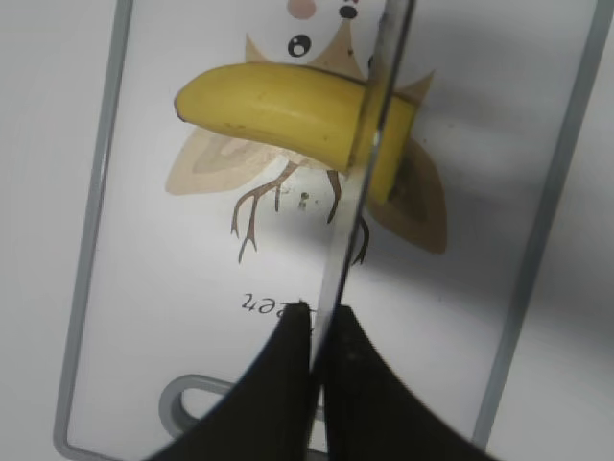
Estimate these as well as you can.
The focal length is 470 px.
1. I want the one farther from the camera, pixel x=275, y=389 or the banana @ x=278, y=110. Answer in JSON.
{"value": "banana @ x=278, y=110"}
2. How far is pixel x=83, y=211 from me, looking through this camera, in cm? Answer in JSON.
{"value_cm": 23.7}
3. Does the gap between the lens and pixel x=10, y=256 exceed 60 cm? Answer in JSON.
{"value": false}
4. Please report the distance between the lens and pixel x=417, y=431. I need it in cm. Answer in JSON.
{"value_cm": 6.7}
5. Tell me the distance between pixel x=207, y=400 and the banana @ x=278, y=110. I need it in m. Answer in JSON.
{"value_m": 0.160}
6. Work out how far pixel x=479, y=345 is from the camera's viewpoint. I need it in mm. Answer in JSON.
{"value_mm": 229}
